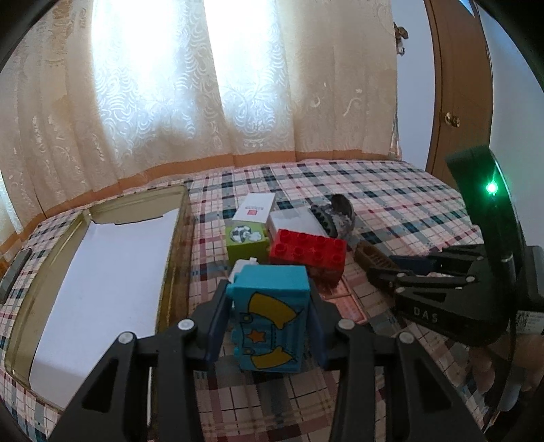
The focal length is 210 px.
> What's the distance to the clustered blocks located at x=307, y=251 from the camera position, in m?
Roughly 0.171 metres.
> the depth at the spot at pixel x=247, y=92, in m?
I'd estimate 0.353 metres.
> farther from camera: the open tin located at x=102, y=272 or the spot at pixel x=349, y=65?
I think the spot at pixel x=349, y=65.
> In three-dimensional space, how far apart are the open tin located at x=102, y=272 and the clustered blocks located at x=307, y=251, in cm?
Just about 24.2 centimetres.
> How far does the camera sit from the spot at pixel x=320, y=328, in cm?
About 7.7 centimetres from the camera.
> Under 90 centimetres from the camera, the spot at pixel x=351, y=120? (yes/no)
yes
